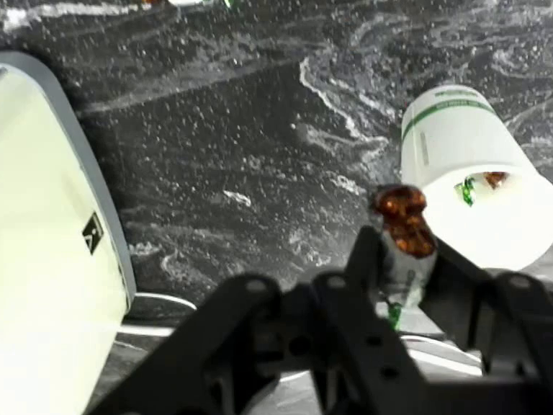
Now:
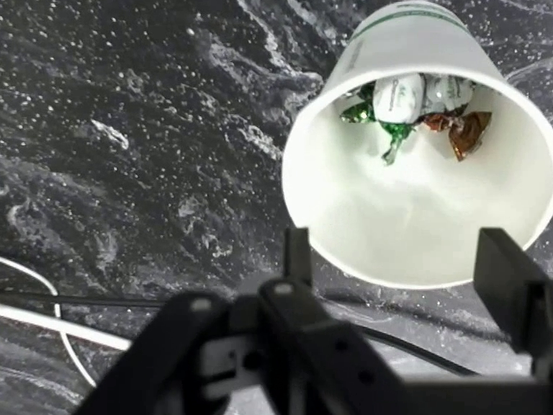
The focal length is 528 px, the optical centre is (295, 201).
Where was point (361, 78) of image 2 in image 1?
[441, 178]
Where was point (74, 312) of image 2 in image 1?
hidden
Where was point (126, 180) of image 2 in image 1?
[249, 225]
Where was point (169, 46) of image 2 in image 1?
[278, 137]
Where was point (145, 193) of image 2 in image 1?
[263, 232]
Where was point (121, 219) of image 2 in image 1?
[246, 252]
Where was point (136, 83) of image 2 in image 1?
[255, 163]
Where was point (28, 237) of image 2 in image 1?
[176, 276]
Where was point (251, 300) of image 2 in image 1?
on the gripper
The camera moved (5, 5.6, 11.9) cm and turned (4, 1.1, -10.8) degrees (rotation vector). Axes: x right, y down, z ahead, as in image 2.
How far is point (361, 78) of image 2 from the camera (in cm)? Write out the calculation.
Match in image 1: (441, 178)
Lens distortion: small
With the camera's turn undone = (441, 178) rotated by (-4, -1.1, 10.8) degrees = (429, 241)
Parallax in y = 241 − 78 = 163 px
Pixels from centre = 241 − 201 = 40 px
Depth = (focal length × move down − pixels from centre × move ahead) ÷ parallax = (528 × 5.6 − 40 × 11.9) ÷ 163 = (2956.8 − 476) ÷ 163 = 2480.8 ÷ 163 = 15.2 cm
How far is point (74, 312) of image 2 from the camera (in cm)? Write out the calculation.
Match in image 1: hidden, so can't triangulate
Estimated depth ≈ 41.0 cm
